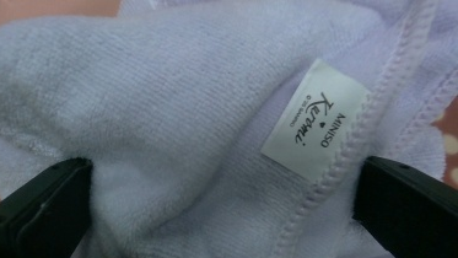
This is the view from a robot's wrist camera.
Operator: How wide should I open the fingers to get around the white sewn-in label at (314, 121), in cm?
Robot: Somewhere near 2.2 centimetres.
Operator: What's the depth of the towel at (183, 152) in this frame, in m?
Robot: The towel at (183, 152) sits about 0.078 metres away.
